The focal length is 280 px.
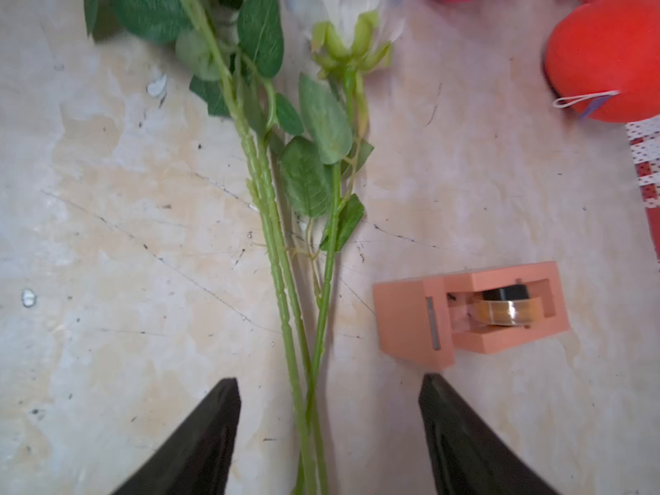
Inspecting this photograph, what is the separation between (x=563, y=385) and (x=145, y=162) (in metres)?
0.383

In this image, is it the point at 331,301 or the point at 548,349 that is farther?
the point at 548,349

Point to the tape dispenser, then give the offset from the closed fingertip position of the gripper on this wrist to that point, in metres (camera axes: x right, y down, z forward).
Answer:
(467, 317), offset (0.089, -0.007, 0.084)

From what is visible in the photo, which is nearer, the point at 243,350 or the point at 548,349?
the point at 243,350

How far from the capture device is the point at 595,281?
0.306m

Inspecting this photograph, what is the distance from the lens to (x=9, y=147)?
0.466ft

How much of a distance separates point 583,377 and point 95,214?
41.9 centimetres

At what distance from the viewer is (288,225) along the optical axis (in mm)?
190

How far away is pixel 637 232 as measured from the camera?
13.90 inches

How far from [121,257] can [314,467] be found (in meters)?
0.159

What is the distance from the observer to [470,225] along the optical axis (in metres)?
0.252

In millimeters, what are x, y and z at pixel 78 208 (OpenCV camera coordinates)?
(-138, -20, 149)

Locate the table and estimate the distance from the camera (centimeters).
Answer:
(78, 257), 14.6 centimeters

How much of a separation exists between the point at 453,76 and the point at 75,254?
0.330 metres

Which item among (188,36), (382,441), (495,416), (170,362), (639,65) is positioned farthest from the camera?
(639,65)

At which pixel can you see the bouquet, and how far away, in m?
(292, 299), 0.178 m

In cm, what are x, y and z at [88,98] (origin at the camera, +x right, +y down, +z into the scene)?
(-14.1, -8.1, 15.8)

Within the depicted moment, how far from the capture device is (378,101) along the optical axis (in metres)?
0.235

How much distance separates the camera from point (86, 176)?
0.500ft

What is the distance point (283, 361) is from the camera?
17.6 cm
